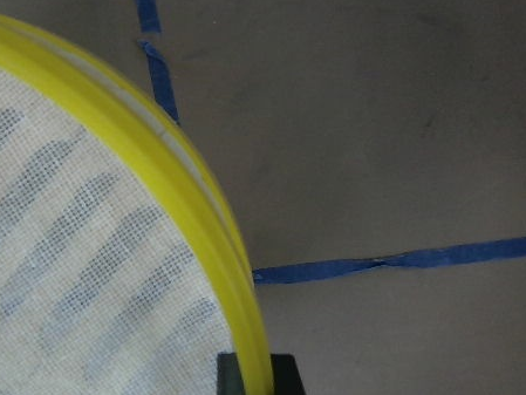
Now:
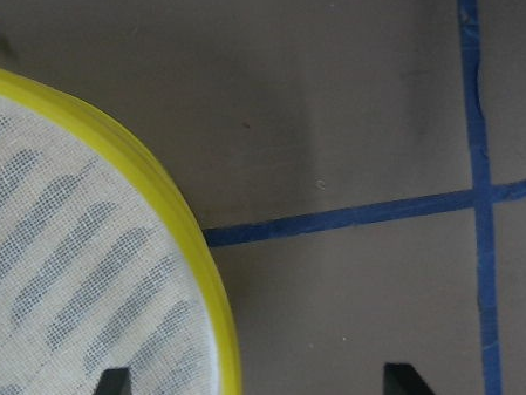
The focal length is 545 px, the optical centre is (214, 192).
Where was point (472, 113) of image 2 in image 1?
hidden
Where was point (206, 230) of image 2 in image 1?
out of view
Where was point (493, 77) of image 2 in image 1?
hidden
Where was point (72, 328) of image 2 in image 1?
moved
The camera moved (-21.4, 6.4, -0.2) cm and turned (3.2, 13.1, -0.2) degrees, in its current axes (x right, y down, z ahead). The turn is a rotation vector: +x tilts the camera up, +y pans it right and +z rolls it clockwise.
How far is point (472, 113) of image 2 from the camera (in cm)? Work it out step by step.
Match in image 1: hidden, so can't triangulate
Estimated depth ≈ 28.0 cm
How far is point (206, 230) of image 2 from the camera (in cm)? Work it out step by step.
Match in image 1: out of view, so can't triangulate
Estimated depth ≈ 28.3 cm
